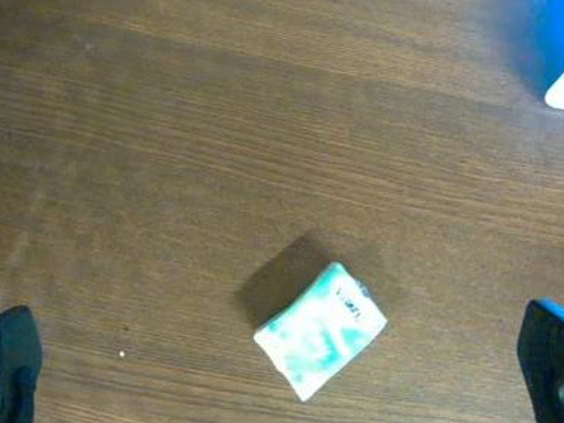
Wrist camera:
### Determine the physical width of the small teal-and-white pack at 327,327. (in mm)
~51 millimetres

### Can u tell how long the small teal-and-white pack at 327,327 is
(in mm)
~77 millimetres

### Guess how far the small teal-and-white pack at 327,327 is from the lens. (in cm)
~31.8 centimetres

